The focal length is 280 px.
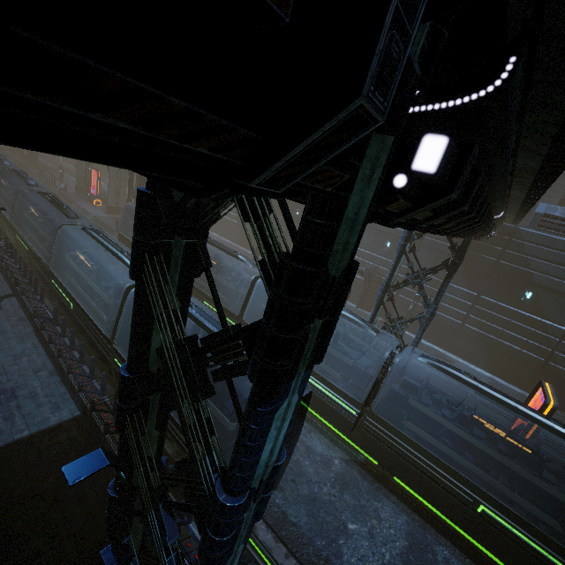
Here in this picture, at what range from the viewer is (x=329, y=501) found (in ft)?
37.9

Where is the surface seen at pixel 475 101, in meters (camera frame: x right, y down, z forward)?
(1.70, -1.60, 2.49)

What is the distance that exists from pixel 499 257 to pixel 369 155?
27.2 m

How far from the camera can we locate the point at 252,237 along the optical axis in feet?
130

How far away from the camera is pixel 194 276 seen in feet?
15.6

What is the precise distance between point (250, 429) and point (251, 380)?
66cm

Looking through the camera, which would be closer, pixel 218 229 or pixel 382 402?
pixel 382 402

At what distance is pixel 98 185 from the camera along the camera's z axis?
3894 centimetres

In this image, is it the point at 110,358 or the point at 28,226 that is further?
the point at 28,226

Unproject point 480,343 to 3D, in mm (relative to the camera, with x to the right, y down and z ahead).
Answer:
(17221, 5331, 24547)

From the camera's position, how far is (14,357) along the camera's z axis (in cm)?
1253

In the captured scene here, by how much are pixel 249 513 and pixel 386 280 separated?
43.8 ft

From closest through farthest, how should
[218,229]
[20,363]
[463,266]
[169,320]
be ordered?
1. [169,320]
2. [20,363]
3. [463,266]
4. [218,229]

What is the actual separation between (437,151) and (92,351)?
18167mm

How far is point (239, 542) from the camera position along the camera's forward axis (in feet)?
14.0

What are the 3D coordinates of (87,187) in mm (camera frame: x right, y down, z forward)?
(-28531, -13910, 41406)

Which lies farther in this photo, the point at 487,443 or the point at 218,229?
the point at 218,229

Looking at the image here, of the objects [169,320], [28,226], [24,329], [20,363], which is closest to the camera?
[169,320]

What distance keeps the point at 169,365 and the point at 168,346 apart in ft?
0.91

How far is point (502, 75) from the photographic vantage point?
7.76 ft

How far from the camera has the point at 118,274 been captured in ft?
49.3

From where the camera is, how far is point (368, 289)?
1167 inches

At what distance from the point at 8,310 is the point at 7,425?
8.30 meters
